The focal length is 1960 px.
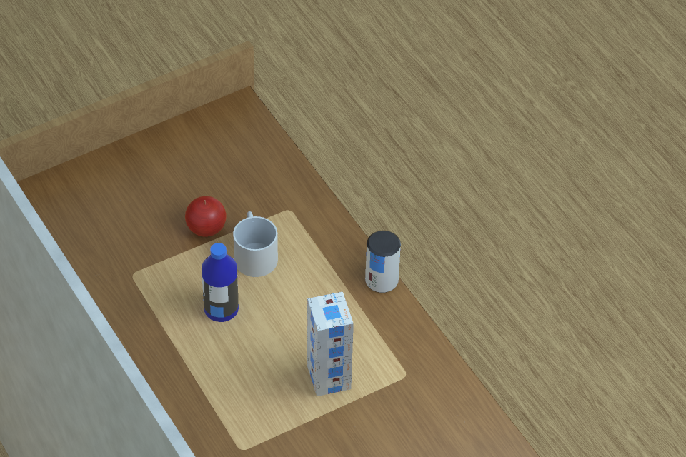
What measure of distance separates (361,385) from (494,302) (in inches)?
41.42

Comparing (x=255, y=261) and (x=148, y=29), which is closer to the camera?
(x=255, y=261)

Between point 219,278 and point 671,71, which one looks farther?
point 671,71

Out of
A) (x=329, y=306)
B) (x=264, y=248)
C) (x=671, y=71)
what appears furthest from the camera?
(x=671, y=71)

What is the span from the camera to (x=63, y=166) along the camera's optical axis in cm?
409.1

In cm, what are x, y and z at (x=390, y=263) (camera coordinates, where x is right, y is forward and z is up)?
(9.2, 382.0, -6.7)

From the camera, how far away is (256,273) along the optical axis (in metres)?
3.902

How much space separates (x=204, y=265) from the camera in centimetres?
375.3

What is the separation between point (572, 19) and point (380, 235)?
1.739 metres

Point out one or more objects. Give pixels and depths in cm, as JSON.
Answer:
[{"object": "bottle", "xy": [220, 285], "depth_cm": 374.9}, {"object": "can", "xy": [382, 261], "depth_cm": 381.2}]

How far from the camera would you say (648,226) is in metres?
4.901

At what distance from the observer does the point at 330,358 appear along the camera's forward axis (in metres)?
3.646

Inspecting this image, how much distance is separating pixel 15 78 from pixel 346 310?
1.895m

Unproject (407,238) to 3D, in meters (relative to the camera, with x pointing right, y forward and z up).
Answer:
(0.160, 4.862, -0.026)

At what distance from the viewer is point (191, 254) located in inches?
155.35

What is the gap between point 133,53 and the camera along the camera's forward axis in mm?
5258

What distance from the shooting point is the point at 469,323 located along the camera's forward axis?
4.697 metres

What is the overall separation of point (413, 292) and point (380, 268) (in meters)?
0.935
